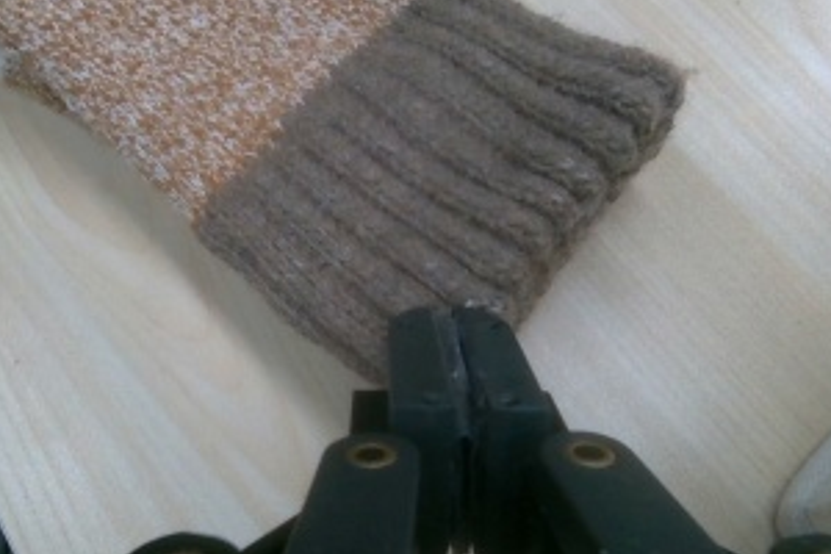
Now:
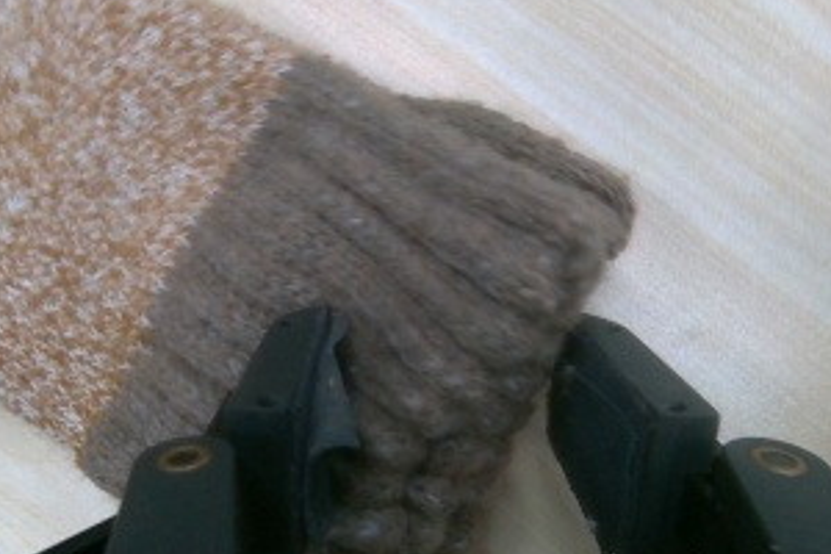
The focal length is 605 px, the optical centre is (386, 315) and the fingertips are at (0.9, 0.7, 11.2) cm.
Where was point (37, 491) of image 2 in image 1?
[131, 276]
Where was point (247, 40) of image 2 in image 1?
out of view
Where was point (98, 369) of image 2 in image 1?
[228, 150]
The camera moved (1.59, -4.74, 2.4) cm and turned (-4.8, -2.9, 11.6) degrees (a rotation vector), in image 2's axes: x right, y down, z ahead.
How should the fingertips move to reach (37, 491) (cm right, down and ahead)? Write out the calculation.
In image 1: (131, 276)
Lens distortion: small
Corrected for the turn = (131, 276) rotated by (4.8, 2.9, -11.6) degrees = (157, 275)
Shift in y = 275 - 491 = -216 px
Pixels from centre = 275 - 315 = -40 px
Depth = (focal length * move down - pixels from centre * move ahead) / shift = (605 * (-4.74) - (-40) * 2.4) / (-216) = (-2867.7 - (-96)) / (-216) = -2771.7 / (-216) = 12.8 cm
Right of the camera = (x - centre x) * depth / focal length = (37 - 386) * 12.8 / 605 = -7.4 cm
Down from the camera = (y - centre y) * depth / focal length = (491 - 315) * 12.8 / 605 = 3.7 cm
Offset = (right, down, depth) - fingertips = (-7.4, 3.7, 12.8) - (0.9, 0.7, 11.2) = (-8.3, 3.0, 1.6) cm
Would closing now pinch that exact spot? no
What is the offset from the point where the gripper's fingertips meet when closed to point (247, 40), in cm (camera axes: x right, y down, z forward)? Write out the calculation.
In image 1: out of view, so can't triangulate
Depth by eye ≈ 11.6 cm
Right of the camera = (x - centre x) * depth / focal length = (247 - 386) * 11.6 / 605 = -2.7 cm
Down from the camera = (y - centre y) * depth / focal length = (40 - 315) * 11.6 / 605 = -5.3 cm
Offset = (right, down, depth) - fingertips = (-2.7, -5.3, 11.6) - (0.9, 0.7, 11.2) = (-3.6, -6.0, 0.4) cm
Would closing now pinch that exact spot? no
